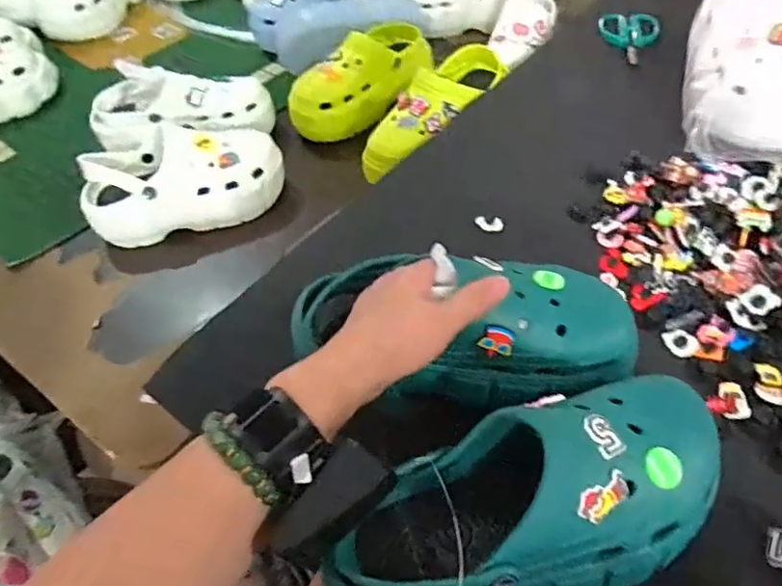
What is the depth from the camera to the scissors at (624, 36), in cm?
80.2
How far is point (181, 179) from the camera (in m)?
0.69
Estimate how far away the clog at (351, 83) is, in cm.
84.5
